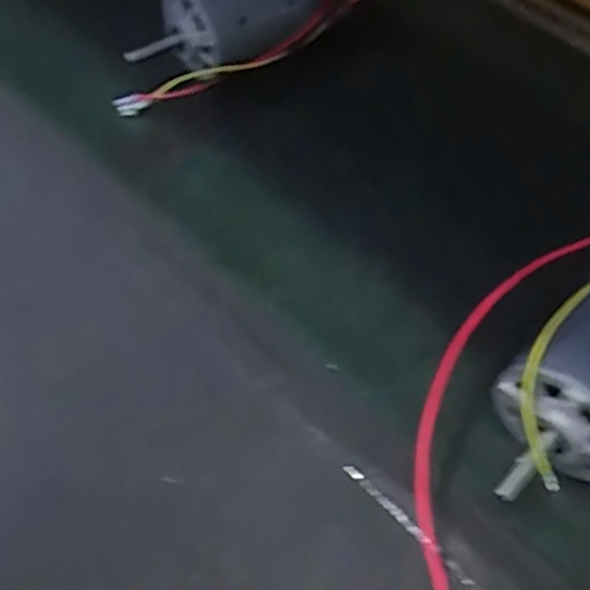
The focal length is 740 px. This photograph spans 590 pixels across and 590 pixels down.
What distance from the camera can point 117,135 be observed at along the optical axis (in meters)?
0.64

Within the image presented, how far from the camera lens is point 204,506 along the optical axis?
43.5 centimetres

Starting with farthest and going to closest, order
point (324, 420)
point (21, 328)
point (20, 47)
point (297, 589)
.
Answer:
1. point (21, 328)
2. point (20, 47)
3. point (324, 420)
4. point (297, 589)

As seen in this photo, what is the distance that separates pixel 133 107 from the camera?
0.61m

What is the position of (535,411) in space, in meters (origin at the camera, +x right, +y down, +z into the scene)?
(0.132, 0.064, 0.409)

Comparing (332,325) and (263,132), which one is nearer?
(332,325)

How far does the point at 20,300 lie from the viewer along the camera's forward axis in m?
0.93

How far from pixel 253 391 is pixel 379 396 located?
3.23 inches

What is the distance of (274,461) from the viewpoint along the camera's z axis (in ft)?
1.49

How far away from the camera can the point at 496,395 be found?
0.44 metres

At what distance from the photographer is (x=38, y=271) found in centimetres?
88.3

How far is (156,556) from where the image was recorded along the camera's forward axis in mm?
424

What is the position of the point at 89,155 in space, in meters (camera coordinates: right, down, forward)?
(-0.185, -0.126, 0.671)

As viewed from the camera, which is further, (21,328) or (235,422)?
(21,328)

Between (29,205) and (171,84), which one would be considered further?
(29,205)

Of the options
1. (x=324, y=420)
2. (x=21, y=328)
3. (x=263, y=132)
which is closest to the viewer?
(x=324, y=420)

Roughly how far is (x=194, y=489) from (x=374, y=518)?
0.11 metres

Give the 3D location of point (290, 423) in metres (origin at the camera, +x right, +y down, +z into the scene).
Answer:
(-0.003, 0.080, 0.467)

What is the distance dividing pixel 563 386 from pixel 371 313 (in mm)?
144

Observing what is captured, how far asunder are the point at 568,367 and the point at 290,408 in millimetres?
170

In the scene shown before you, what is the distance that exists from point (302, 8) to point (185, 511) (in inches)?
15.98

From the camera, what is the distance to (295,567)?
41.9 cm

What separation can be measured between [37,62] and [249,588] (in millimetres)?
619
